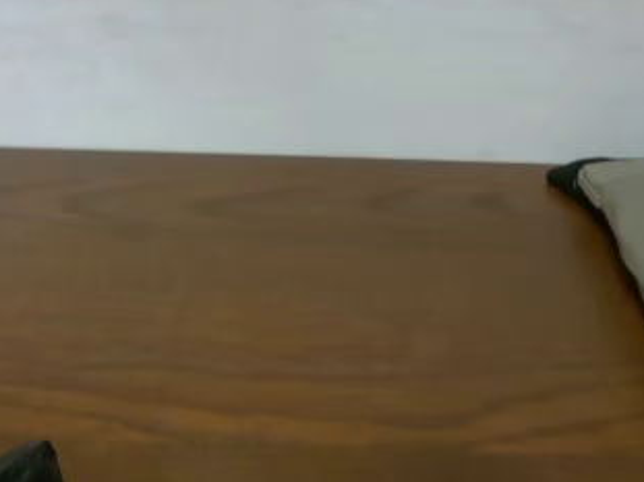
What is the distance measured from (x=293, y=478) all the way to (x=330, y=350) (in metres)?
0.092

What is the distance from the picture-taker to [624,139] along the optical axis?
1.860 feet

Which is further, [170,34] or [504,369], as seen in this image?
[170,34]

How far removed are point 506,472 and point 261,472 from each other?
0.369 feet

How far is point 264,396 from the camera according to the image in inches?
13.89

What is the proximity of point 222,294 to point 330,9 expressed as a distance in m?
0.256

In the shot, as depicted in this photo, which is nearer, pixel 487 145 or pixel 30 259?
pixel 30 259

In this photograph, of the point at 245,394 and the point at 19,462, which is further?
the point at 245,394

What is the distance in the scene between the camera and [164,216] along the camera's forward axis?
0.522 metres

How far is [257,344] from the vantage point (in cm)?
38.8

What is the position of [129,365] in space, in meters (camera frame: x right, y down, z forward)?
(-0.103, 0.068, 0.375)

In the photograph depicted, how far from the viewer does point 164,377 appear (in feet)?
1.202

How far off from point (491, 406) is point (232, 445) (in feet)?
0.429

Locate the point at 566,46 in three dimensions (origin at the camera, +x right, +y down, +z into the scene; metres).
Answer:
(0.201, -0.160, 0.535)

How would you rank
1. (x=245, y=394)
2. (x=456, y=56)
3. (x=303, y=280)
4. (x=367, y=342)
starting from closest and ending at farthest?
1. (x=245, y=394)
2. (x=367, y=342)
3. (x=303, y=280)
4. (x=456, y=56)

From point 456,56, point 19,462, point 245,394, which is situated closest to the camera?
point 19,462

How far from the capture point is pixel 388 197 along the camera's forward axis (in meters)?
0.541

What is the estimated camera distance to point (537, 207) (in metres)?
0.523

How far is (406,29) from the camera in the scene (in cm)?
54.3

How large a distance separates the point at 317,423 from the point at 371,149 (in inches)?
12.57

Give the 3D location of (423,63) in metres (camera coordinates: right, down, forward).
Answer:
(0.086, -0.148, 0.555)

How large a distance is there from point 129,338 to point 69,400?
0.053 meters

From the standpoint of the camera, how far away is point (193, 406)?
347 mm
